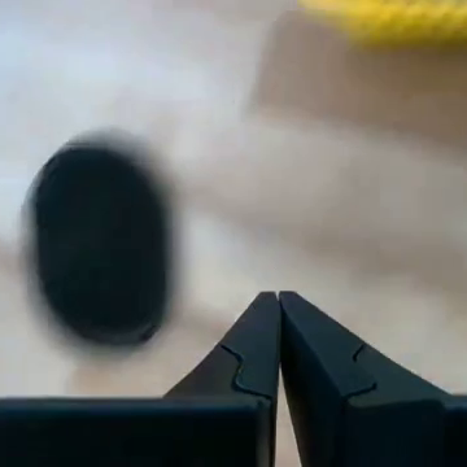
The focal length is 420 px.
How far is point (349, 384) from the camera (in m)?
0.061
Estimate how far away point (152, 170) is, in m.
0.190
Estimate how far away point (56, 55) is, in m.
0.197
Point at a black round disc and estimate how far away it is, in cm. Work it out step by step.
Location: (97, 247)
Opposite edges: (96, 137), (103, 345)
Apparent size = √((103 - 96)² + (345 - 137)²) = 208 px
Actual size ≈ 9.6 cm
Distance = focal length · actual size / apparent size = 420 · 9.6 / 208 = 19.4 cm
